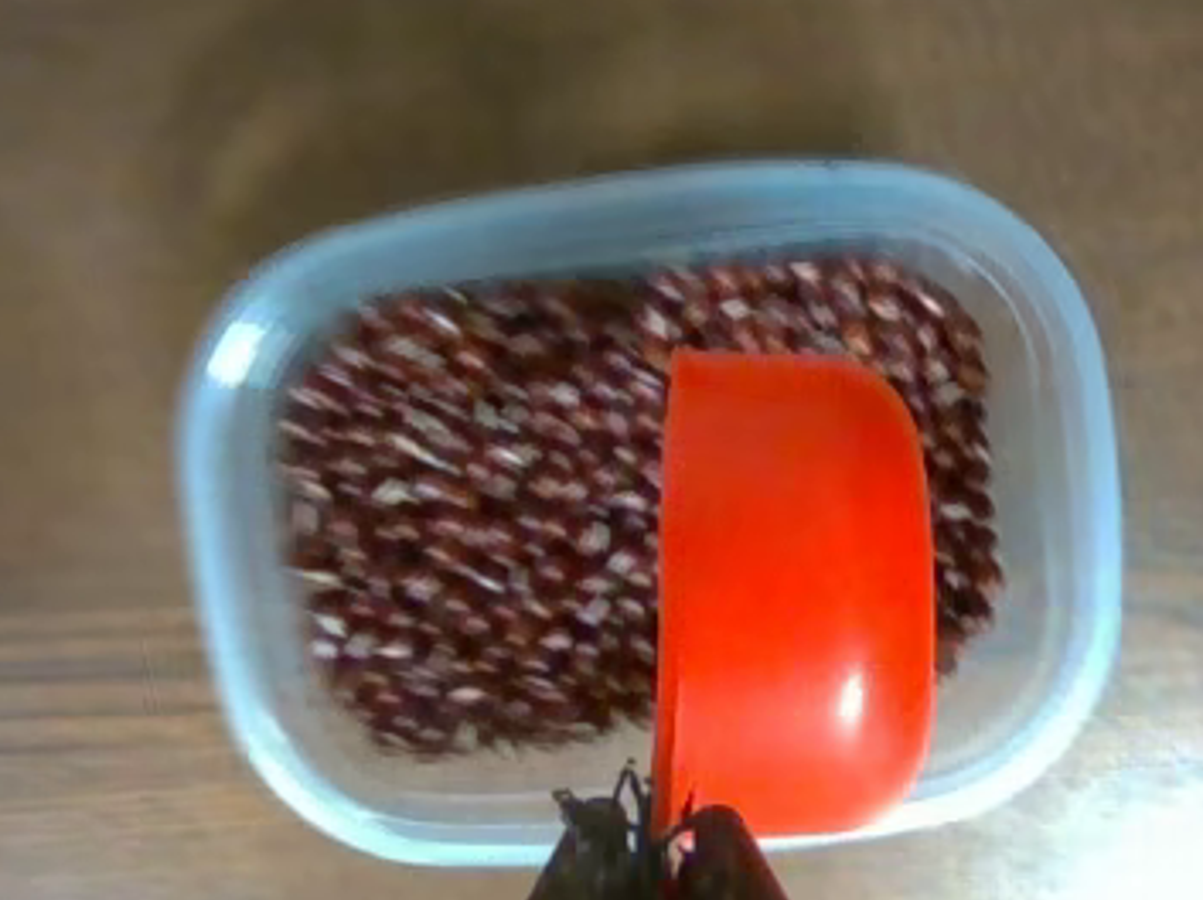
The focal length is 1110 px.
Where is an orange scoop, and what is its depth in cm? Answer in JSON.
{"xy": [795, 663], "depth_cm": 11.1}
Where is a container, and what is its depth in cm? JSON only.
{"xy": [437, 813], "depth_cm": 20.4}
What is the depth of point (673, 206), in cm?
18.9
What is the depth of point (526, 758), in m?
0.214
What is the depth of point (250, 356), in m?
0.193
